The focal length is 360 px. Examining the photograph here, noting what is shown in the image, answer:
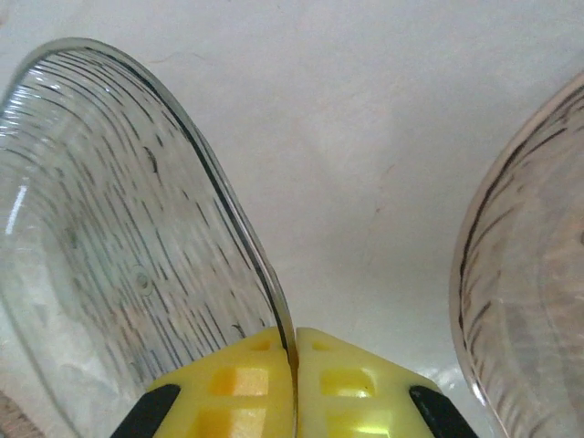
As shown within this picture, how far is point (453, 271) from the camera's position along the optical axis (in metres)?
0.10

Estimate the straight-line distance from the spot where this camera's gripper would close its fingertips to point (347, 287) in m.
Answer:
0.03

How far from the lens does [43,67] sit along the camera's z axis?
132 millimetres

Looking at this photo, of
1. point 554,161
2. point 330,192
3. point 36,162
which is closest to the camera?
point 554,161

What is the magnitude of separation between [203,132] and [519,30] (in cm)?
9.1

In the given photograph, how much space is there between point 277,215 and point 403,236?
1.54 inches

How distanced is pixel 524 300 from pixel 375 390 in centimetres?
5.4

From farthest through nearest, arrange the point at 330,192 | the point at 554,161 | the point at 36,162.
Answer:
the point at 36,162 → the point at 330,192 → the point at 554,161

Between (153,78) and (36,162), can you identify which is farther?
(36,162)

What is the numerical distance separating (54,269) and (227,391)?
0.407ft

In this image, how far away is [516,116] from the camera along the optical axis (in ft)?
0.28

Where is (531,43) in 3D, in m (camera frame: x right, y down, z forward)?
(0.056, -0.041, 0.082)

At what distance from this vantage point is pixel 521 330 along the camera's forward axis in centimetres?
9.6

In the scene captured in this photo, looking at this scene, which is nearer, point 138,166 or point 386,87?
point 386,87

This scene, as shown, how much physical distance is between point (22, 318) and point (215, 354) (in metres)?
0.14

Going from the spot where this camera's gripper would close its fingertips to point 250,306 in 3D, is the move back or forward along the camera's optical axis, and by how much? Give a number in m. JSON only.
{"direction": "forward", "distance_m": 0.025}

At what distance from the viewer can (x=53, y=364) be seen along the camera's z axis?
0.534 ft

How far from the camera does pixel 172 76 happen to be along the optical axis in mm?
118

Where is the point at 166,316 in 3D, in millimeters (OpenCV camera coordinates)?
(-47, 37, 136)

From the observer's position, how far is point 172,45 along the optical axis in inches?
4.54

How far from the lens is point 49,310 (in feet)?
0.53

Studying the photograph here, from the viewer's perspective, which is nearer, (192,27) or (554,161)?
(554,161)

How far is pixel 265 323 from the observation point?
118 mm

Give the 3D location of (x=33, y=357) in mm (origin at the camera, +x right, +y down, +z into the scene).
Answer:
(-119, 64, 165)

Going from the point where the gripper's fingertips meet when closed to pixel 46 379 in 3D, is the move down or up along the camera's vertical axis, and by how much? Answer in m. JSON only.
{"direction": "down", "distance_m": 0.041}

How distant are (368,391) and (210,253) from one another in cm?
7.0

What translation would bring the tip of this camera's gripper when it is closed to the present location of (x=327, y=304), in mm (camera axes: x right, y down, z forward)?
(11, -6, 22)
